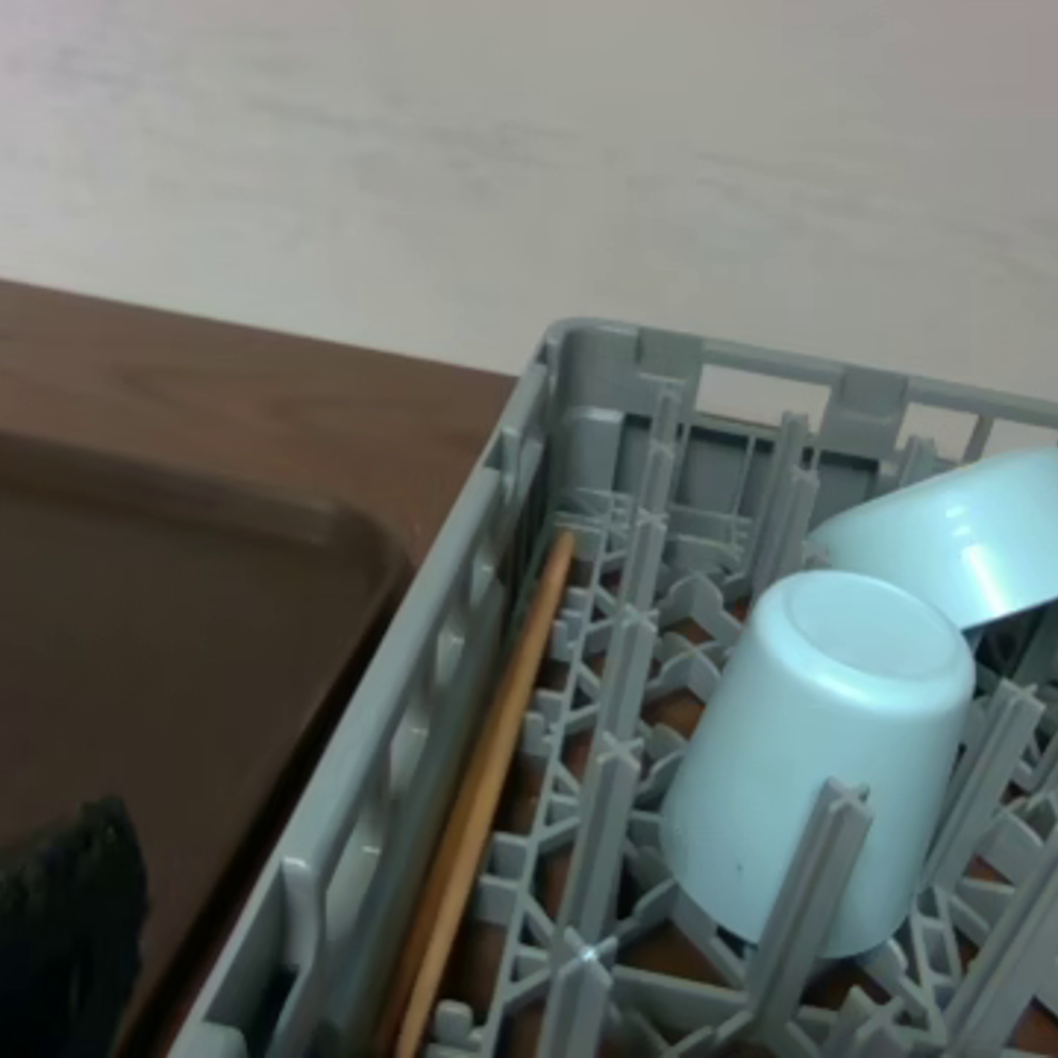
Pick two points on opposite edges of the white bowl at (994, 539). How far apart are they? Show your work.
True size ≈ 5.0 cm
Edge pixels: (949, 471), (1001, 615)
Size in the image = √((1001 − 949)² + (615 − 471)²) = 153 px
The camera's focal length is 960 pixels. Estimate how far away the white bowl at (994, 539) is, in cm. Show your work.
Depth = focal length × true size ÷ size in the image = 960 × 5.0 ÷ 153 = 31.4 cm
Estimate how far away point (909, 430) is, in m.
0.452
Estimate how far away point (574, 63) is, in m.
0.528
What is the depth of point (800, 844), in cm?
23.1
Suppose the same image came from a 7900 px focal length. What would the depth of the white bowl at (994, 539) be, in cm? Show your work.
Depth = focal length × true size ÷ size in the image = 7900 × 5.0 ÷ 153 = 258.2 cm
